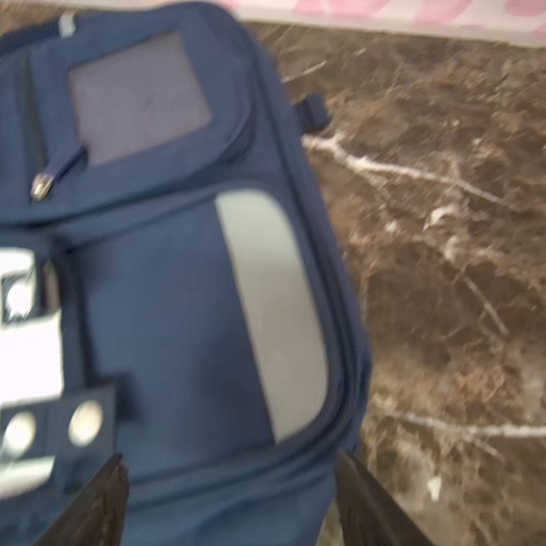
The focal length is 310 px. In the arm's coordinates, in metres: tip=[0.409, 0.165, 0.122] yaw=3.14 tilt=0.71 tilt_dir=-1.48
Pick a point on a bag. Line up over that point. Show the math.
Bag: pixel (124, 305)
Spot straight below the gripper: (234, 416)
Offset right in the image ≈ -0.055 m
Offset up in the image ≈ 0.049 m
Image right, in the arm's axes = (cos(yaw), sin(yaw)) = (cos(3.14), sin(3.14)) = (-1.000, 0.002)
Image up, in the arm's axes = (-sin(yaw), cos(yaw)) = (-0.002, -1.000)
Move = offset right × image right + offset up × image up = -0.055 × (-1.000, 0.002) + 0.049 × (-0.002, -1.000) = (0.055, -0.049) m
Target = tip + move = (0.409, 0.165) + (0.055, -0.049) = (0.464, 0.116) m
Distance to move = √(0.055² + (-0.049)²) = 0.074 m
Lined up before moving (within 0.02 m)? 0.074 ≥ 0.02, so no
